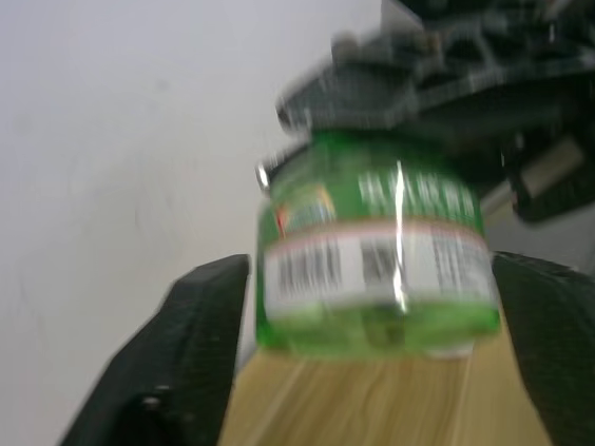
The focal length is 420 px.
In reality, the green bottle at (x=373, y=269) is 5.0 cm wide.
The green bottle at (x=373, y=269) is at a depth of 7.9 cm.
